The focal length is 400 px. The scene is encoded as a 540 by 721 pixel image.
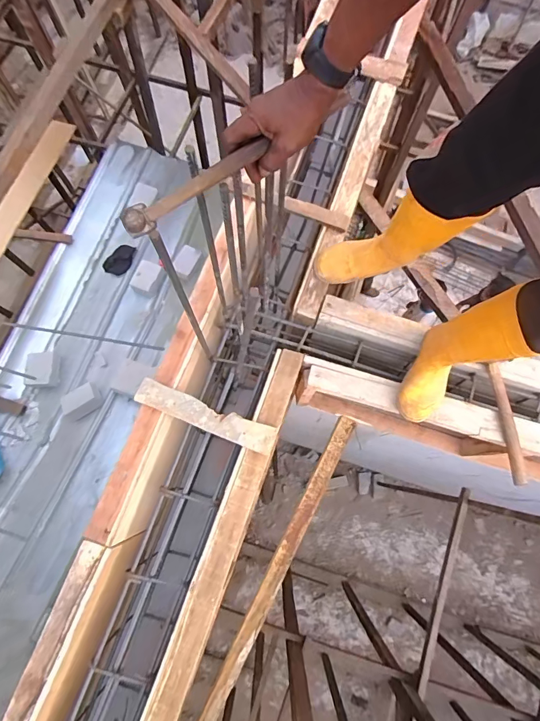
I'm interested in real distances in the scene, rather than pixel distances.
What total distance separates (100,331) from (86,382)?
0.315 meters

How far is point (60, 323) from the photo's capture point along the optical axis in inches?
93.57

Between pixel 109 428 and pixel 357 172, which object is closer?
pixel 357 172

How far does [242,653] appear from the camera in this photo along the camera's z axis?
110.5 cm

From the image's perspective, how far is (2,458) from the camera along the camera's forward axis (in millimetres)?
2177

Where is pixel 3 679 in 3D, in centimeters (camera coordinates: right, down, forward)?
(-101.3, 120.9, 149.9)

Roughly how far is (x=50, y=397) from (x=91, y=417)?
0.345 m

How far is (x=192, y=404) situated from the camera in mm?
941

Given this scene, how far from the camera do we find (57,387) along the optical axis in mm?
2366

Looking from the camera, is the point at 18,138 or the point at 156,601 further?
the point at 18,138

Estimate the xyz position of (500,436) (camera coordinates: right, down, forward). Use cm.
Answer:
(55.3, 18.3, 95.0)

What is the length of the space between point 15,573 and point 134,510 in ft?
4.655

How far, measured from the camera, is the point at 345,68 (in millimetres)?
409

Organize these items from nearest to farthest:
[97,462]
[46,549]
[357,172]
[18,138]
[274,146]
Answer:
[274,146], [357,172], [18,138], [46,549], [97,462]

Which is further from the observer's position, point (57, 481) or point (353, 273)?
point (57, 481)

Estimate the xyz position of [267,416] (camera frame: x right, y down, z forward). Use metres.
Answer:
(-0.005, 0.137, 0.971)

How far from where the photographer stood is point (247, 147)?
48.5cm

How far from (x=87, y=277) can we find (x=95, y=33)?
4.188 feet

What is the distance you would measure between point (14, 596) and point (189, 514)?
125.3 centimetres

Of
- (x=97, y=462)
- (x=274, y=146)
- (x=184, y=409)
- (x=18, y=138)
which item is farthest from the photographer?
(x=97, y=462)

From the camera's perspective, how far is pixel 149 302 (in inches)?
99.67

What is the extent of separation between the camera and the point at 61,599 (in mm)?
838

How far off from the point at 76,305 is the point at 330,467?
1939 mm
